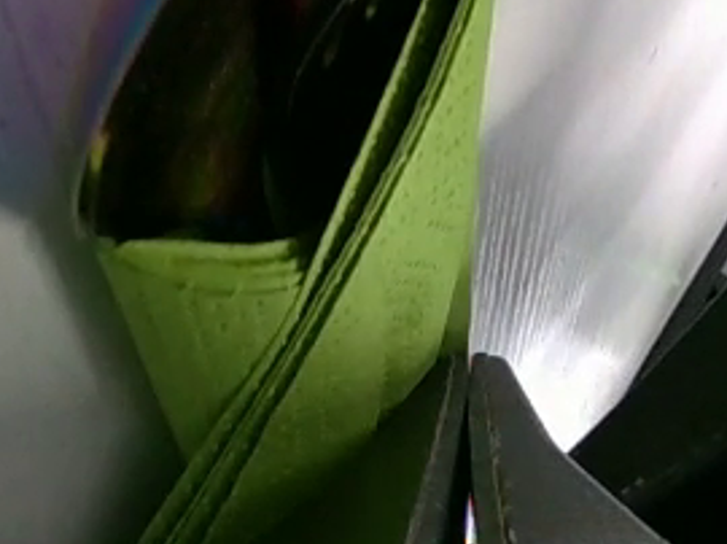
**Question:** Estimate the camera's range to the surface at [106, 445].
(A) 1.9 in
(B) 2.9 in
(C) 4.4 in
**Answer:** (C) 4.4 in

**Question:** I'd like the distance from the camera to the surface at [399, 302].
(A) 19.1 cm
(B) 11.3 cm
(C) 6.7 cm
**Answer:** (B) 11.3 cm

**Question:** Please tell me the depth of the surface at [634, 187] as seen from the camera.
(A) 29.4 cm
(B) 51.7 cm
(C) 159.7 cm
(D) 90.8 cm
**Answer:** (A) 29.4 cm

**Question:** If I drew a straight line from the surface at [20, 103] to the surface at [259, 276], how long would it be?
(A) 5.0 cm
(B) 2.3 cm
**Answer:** (B) 2.3 cm

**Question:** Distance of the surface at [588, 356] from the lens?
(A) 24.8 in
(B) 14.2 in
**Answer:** (B) 14.2 in

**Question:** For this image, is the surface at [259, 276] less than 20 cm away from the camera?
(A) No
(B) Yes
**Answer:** (B) Yes

